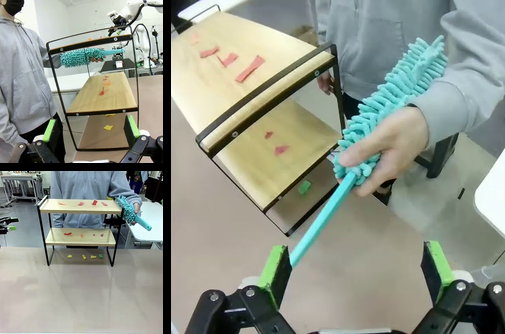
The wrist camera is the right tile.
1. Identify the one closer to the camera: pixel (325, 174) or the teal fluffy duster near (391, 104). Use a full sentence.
Between the teal fluffy duster near (391, 104) and pixel (325, 174), the nearer to the camera turns out to be the teal fluffy duster near (391, 104).
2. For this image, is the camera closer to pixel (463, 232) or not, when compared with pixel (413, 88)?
no
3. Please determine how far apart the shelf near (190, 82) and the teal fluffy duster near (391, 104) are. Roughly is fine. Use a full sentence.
The direct distance between the shelf near (190, 82) and the teal fluffy duster near (391, 104) works out to 306 mm.
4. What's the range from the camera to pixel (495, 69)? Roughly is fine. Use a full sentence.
The camera is separated from pixel (495, 69) by 311 mm.
